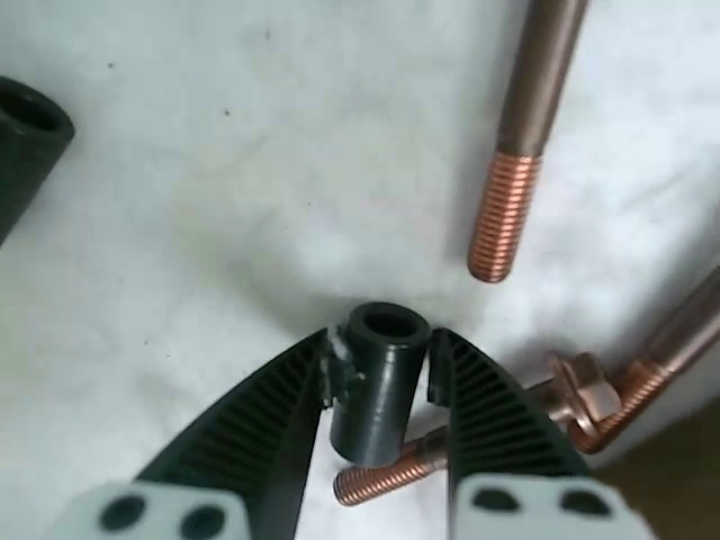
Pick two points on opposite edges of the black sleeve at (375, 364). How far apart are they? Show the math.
Actual span ≈ 3.9 cm
Endpoints: (351, 463), (391, 303)
Apparent span = √((391 - 351)² + (463 - 303)²) = 165 px
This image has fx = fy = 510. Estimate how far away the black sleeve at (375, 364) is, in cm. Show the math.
Distance = focal length × actual span / apparent span = 510 × 3.9 / 165 = 12.1 cm
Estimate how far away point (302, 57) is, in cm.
9.5
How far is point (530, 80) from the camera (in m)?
0.089
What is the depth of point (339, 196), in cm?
10.4
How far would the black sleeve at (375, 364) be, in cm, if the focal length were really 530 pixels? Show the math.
Distance = focal length × actual span / apparent span = 530 × 3.9 / 165 = 12.5 cm
